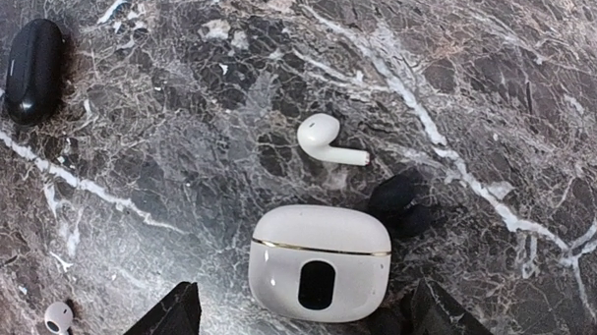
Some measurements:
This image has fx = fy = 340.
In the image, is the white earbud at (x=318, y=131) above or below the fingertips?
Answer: above
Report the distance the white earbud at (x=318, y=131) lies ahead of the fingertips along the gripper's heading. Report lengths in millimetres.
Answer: 58
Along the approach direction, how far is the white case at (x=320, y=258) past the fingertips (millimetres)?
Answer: 19
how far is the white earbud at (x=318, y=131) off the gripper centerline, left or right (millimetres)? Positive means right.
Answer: 4
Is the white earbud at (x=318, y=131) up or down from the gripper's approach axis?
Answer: up
